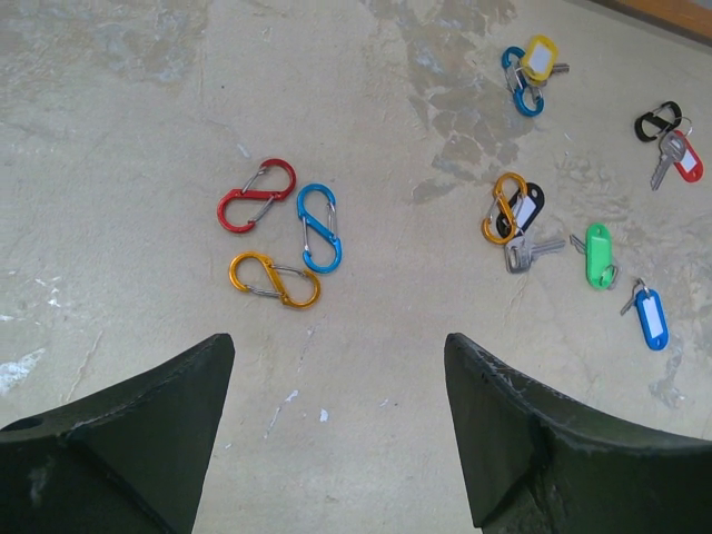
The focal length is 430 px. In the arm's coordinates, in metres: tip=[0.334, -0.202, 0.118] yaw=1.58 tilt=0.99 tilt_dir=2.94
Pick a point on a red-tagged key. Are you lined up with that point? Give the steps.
Red-tagged key: pixel (691, 167)
Where the gripper would land if lowered vertically: (289, 336)
Offset right in the image: about 0.329 m
Offset up in the image: about 0.136 m
Image right, in the arm's axes = (cos(yaw), sin(yaw)) = (cos(1.58), sin(1.58)) = (-0.009, 1.000)
Image up, in the arm's axes = (-sin(yaw), cos(yaw)) = (-1.000, -0.009)
Move = offset right * image right + offset up * image up = 0.329 * (-0.009, 1.000) + 0.136 * (-1.000, -0.009) = (-0.139, 0.328) m
New position = tip + move = (0.334, -0.202) + (-0.139, 0.328) = (0.195, 0.126) m
Length of the move = sqrt((-0.139)^2 + 0.328^2) = 0.356 m
Lined up (within 0.02 m)? 0.356 >= 0.02, so no
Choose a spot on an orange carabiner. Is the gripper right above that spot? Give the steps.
Orange carabiner: pixel (265, 260)
Where the gripper would land if lowered vertically: (289, 336)
Offset right in the image: about -0.015 m
Offset up in the image: about 0.042 m
Image right, in the arm's axes = (cos(yaw), sin(yaw)) = (cos(1.58), sin(1.58)) = (-0.009, 1.000)
Image up, in the arm's axes = (-sin(yaw), cos(yaw)) = (-1.000, -0.009)
Move = offset right * image right + offset up * image up = -0.015 * (-0.009, 1.000) + 0.042 * (-1.000, -0.009) = (-0.042, -0.015) m
New position = tip + move = (0.334, -0.202) + (-0.042, -0.015) = (0.292, -0.217) m
Length of the move = sqrt((-0.042)^2 + (-0.015)^2) = 0.045 m
Lined up (within 0.02 m)? 0.045 >= 0.02, so no
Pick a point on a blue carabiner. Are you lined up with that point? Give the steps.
Blue carabiner: pixel (327, 233)
Where the gripper would land if lowered vertically: (289, 336)
Offset right in the image: about 0.020 m
Offset up in the image: about 0.059 m
Image right, in the arm's axes = (cos(yaw), sin(yaw)) = (cos(1.58), sin(1.58)) = (-0.009, 1.000)
Image up, in the arm's axes = (-sin(yaw), cos(yaw)) = (-1.000, -0.009)
Move = offset right * image right + offset up * image up = 0.020 * (-0.009, 1.000) + 0.059 * (-1.000, -0.009) = (-0.059, 0.019) m
New position = tip + move = (0.334, -0.202) + (-0.059, 0.019) = (0.275, -0.183) m
Length of the move = sqrt((-0.059)^2 + 0.019^2) = 0.062 m
Lined up (within 0.02 m)? 0.062 >= 0.02, so no
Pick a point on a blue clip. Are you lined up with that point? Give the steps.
Blue clip: pixel (517, 83)
Where the gripper would land if lowered vertically: (289, 336)
Offset right in the image: about 0.155 m
Offset up in the image: about 0.175 m
Image right, in the arm's axes = (cos(yaw), sin(yaw)) = (cos(1.58), sin(1.58)) = (-0.009, 1.000)
Image up, in the arm's axes = (-sin(yaw), cos(yaw)) = (-1.000, -0.009)
Move = offset right * image right + offset up * image up = 0.155 * (-0.009, 1.000) + 0.175 * (-1.000, -0.009) = (-0.176, 0.153) m
New position = tip + move = (0.334, -0.202) + (-0.176, 0.153) = (0.158, -0.049) m
Length of the move = sqrt((-0.176)^2 + 0.153^2) = 0.233 m
Lined up (within 0.02 m)? 0.233 >= 0.02, so no
